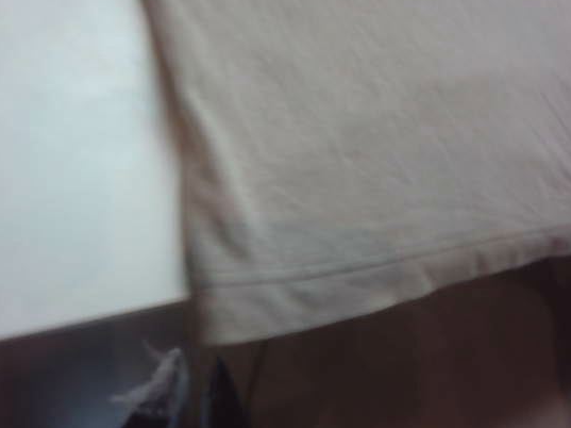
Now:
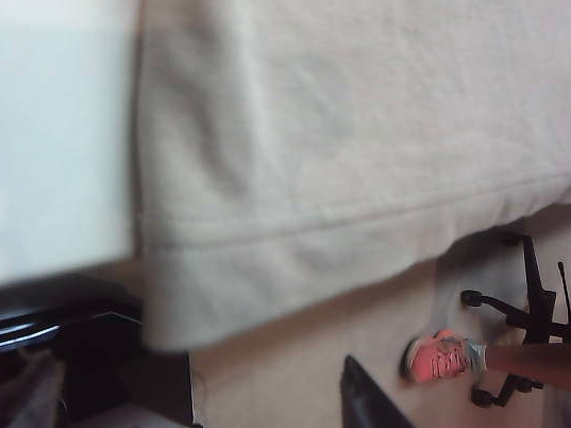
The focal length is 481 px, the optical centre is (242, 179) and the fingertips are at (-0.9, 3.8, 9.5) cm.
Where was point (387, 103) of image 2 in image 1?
[344, 199]
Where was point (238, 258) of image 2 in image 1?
[250, 293]
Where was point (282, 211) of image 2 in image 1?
[276, 267]
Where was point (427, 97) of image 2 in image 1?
[377, 190]
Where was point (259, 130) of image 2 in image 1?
[252, 222]
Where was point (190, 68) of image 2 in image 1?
[208, 196]
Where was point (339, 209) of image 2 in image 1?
[319, 265]
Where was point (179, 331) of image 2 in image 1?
[218, 333]
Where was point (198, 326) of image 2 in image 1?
[230, 331]
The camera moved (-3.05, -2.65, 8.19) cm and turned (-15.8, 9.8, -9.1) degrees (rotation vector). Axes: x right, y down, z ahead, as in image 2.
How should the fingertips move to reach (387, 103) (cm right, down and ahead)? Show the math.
Match in image 1: (344, 199)
Lens distortion: small
Corrected for the turn = (344, 199) rotated by (15.8, -9.8, 9.1) degrees = (268, 75)
Disparity in x = 268 − 387 = -119 px
Pixels from centre = 268 − 242 = 26 px
Depth = (focal length × move right − pixels from centre × move ahead) / disparity = (481 × (-3.05) − 26 × 8.19) / (-119) = (-1467.05 − 212.94) / (-119) = -1679.99 / (-119) = 14.1 cm
Right of the camera = (x − centre x) × depth / focal length = (387 − 242) × 14.1 / 481 = 4.3 cm
Down from the camera = (y − centre y) × depth / focal length = (103 − 179) × 14.1 / 481 = -2.2 cm
From the fingertips = (right, down, depth) − fingertips = (4.3, -2.2, 14.1) − (-0.9, 3.8, 9.5) = (5.2, -6.0, 4.6) cm
Would the fingertips close on that exact spot? no
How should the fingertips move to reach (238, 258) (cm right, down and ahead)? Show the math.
Match in image 1: (250, 293)
Lens distortion: small
Corrected for the turn = (250, 293) rotated by (15.8, -9.8, 9.1) degrees = (160, 152)
Disparity in y = 152 − 258 = -106 px
Pixels from centre = 152 − 179 = -27 px
Depth = (focal length × move down − pixels from centre × move ahead) / disparity = (481 × (-2.65) − (-27) × 8.19) / (-106) = (-1274.65 − (-221.13)) / (-106) = -1053.52 / (-106) = 9.9 cm
Right of the camera = (x − centre x) × depth / focal length = (238 − 242) × 9.9 / 481 = -0.1 cm
Down from the camera = (y − centre y) × depth / focal length = (258 − 179) × 9.9 / 481 = 1.6 cm
From the fingertips = (right, down, depth) − fingertips = (-0.1, 1.6, 9.9) − (-0.9, 3.8, 9.5) = (0.8, -2.2, 0.4) cm
Would the fingertips close on that exact spot? maybe
